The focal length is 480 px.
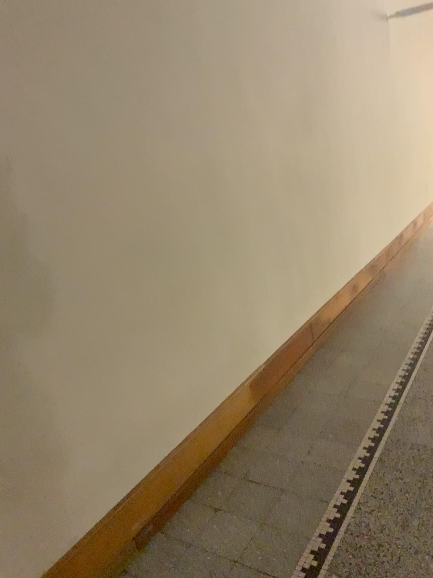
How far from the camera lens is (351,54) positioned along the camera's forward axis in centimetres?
399

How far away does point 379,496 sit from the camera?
1904mm

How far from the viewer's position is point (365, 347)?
3221 millimetres

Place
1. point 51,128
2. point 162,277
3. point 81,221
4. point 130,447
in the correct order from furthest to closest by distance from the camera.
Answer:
point 162,277
point 130,447
point 81,221
point 51,128

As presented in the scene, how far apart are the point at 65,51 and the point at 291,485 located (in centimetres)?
186

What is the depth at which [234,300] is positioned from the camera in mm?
2465

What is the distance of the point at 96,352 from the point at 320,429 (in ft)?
4.20

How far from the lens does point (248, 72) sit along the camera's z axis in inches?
99.4

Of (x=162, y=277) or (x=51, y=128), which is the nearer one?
(x=51, y=128)

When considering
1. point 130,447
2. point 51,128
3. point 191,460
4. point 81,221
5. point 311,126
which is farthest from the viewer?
point 311,126

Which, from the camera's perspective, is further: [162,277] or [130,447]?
[162,277]

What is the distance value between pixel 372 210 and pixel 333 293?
48.3 inches

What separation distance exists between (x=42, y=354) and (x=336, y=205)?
276 cm

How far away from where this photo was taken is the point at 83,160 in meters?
1.61

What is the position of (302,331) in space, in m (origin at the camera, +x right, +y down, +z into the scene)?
(0.57, 0.33, 3.16)

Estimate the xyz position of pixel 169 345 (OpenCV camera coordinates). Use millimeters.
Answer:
(-197, 266, 2027)

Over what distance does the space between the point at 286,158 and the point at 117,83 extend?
1.45m

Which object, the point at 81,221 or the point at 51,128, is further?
the point at 81,221

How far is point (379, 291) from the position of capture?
4.25 metres

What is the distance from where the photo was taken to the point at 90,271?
64.8 inches

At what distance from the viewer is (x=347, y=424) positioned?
7.87ft

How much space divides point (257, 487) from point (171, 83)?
175 centimetres

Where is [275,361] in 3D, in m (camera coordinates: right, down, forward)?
(0.35, 0.46, 2.81)
